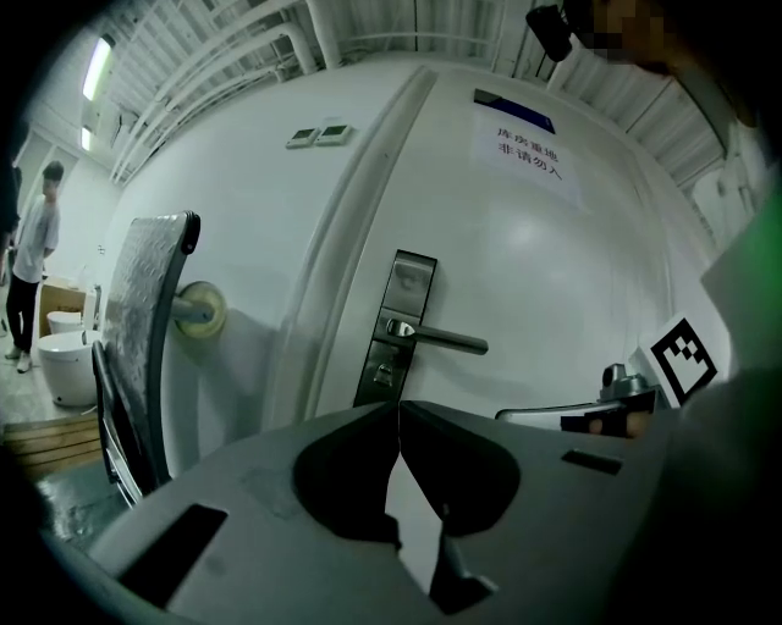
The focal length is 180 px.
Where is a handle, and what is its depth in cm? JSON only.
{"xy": [397, 328], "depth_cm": 22.8}
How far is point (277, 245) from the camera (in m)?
0.35
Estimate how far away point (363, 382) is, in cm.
27.2
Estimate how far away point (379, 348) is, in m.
0.28
